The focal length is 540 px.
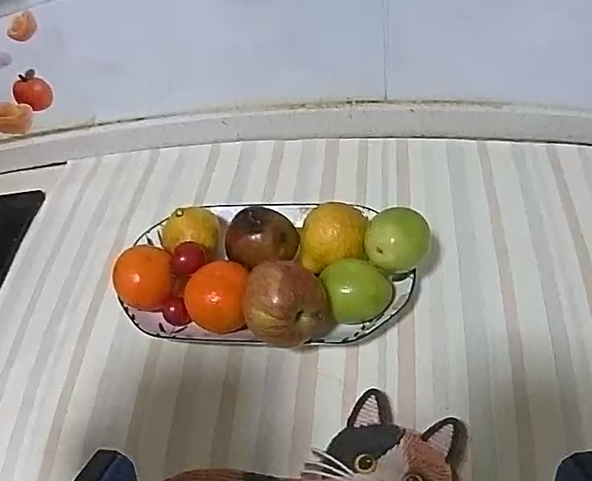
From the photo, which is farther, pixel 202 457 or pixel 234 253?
pixel 234 253

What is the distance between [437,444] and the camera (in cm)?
37.9

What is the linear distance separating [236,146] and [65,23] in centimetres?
26.4

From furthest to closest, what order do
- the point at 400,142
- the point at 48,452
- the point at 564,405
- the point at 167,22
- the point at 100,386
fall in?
the point at 400,142, the point at 167,22, the point at 100,386, the point at 48,452, the point at 564,405

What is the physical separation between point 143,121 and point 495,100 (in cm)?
42.8

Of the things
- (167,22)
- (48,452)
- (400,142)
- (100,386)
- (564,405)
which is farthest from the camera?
(400,142)

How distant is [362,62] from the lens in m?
0.571

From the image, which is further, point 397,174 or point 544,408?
point 397,174

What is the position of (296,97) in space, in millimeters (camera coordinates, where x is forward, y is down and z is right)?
(617, -168, -1)

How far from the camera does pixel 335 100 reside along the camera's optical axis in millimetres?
615

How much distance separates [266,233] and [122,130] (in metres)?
0.314

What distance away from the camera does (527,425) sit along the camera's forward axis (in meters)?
0.376

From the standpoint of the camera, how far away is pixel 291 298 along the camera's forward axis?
388 millimetres

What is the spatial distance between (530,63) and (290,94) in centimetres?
27.6

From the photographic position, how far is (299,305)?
0.390 meters

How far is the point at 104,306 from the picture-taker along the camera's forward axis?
1.697ft

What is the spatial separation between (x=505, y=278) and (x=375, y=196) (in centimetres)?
16.5

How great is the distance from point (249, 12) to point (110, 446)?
17.51 inches

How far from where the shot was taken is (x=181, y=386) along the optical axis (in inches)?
17.50

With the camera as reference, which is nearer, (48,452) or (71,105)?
(48,452)

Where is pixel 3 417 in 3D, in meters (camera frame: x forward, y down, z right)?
(0.445, 0.161, -0.288)

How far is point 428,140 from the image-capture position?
0.618 metres

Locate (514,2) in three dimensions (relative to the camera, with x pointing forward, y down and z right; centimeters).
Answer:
(48.5, -25.4, 21.7)
